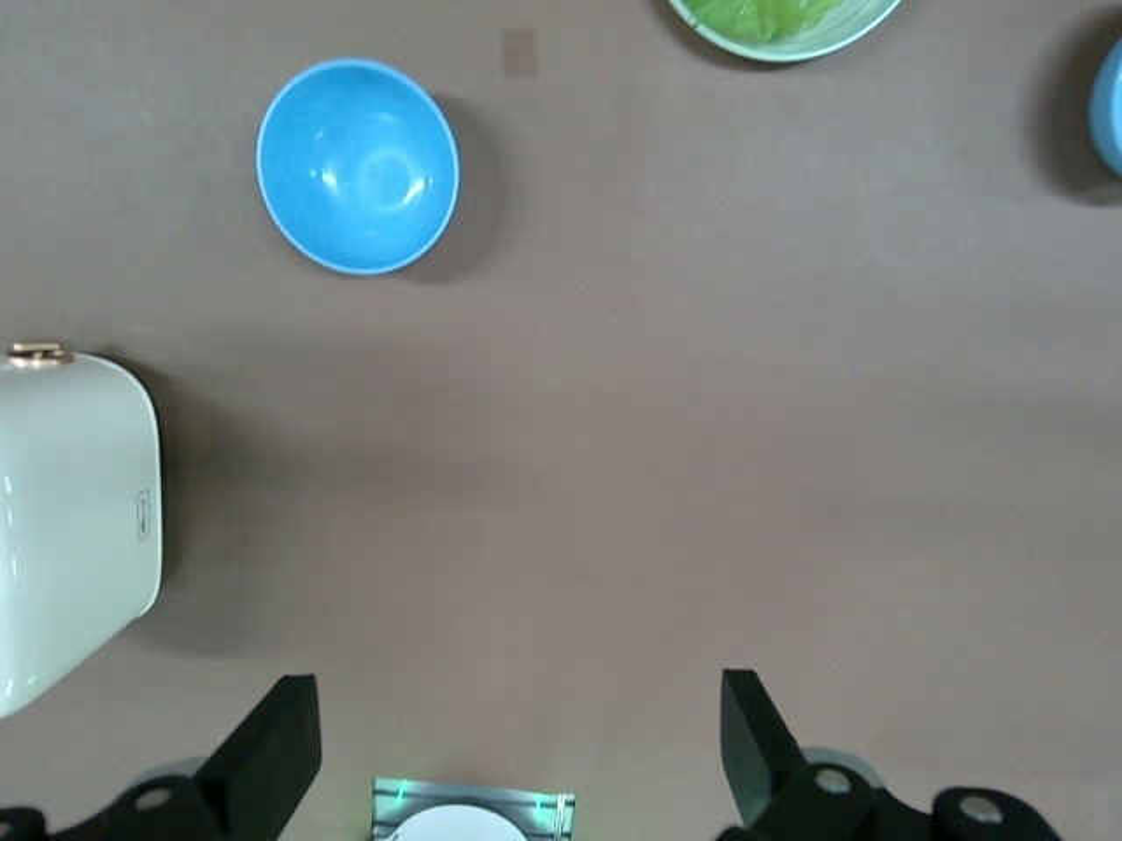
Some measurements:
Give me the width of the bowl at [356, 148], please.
~13.3cm
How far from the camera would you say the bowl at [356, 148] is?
~48.6cm
